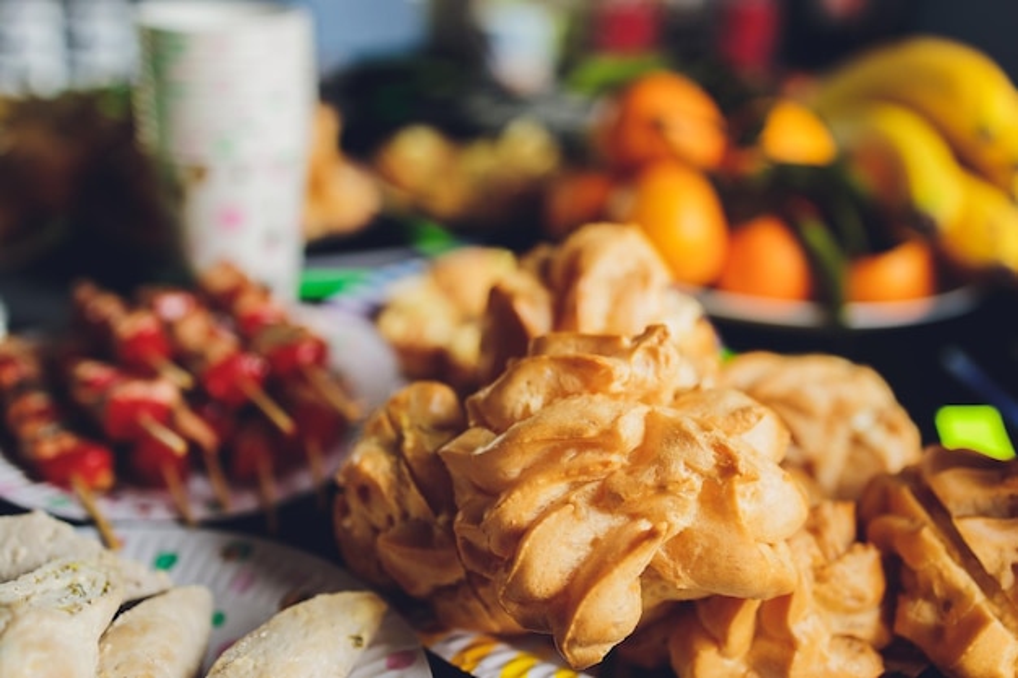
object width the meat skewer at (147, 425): 0.028 m
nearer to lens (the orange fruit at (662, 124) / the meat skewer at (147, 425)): The meat skewer
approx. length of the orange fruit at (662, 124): 0.064 m
